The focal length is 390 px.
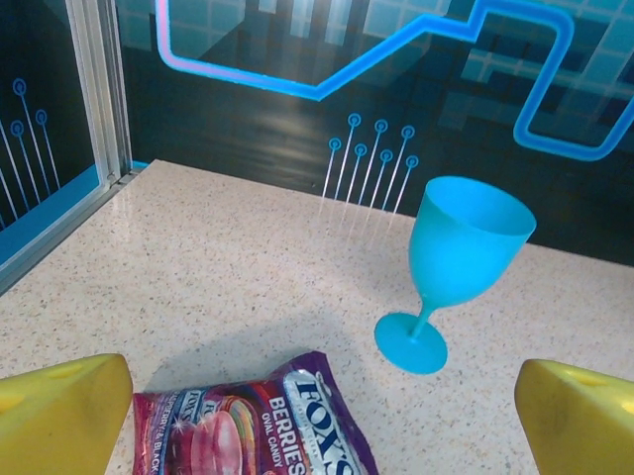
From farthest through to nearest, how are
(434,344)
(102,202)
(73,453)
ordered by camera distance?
1. (102,202)
2. (434,344)
3. (73,453)

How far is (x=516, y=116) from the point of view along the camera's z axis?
1.594 feet

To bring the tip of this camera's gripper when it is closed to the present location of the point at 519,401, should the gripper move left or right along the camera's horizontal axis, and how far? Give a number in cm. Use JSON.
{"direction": "right", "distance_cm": 4.8}

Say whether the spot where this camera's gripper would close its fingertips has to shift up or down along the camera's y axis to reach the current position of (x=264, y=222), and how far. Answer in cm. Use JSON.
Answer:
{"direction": "up", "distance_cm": 5.4}

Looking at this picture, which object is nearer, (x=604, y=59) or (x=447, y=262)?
(x=447, y=262)

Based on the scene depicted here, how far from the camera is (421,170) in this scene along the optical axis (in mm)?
545

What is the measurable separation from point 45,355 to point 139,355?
72 millimetres

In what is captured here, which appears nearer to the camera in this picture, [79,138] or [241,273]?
[241,273]

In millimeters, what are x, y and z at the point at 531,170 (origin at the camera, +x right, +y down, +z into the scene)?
(293, -91, 523)

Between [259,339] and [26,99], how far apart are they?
36.7cm

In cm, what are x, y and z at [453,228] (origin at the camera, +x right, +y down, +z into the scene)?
(9.5, -0.6, 26.9)

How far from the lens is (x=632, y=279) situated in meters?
0.558

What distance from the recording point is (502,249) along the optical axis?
10.44 inches

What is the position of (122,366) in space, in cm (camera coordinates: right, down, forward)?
(-4.7, 3.1, 9.2)

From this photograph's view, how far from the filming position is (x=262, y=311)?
0.390 m

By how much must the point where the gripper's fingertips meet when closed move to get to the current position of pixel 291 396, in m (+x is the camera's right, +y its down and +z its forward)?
(-0.020, 0.083, 0.191)

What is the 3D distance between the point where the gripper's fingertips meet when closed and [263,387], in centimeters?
20.9

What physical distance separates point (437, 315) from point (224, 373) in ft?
0.779

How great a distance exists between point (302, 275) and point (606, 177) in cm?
43.2

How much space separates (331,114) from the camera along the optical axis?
20.37 inches

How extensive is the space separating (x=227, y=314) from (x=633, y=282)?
0.571 meters

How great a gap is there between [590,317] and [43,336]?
0.592 m

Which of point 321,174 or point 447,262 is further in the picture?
point 321,174

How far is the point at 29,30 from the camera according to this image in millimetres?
405

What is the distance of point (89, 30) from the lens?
18.12 inches

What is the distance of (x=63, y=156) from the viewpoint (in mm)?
499

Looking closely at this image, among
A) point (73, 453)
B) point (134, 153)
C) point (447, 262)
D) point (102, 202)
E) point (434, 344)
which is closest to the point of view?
point (73, 453)
